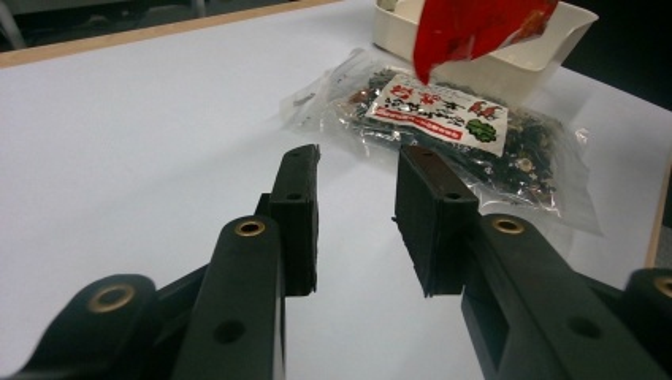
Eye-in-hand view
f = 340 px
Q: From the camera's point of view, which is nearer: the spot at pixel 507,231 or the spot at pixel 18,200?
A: the spot at pixel 507,231
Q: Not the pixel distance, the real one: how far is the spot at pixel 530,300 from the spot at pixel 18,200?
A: roughly 27.6 centimeters
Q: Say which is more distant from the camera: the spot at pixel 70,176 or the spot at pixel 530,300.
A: the spot at pixel 70,176
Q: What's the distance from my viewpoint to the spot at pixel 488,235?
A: roughly 7.2 centimeters
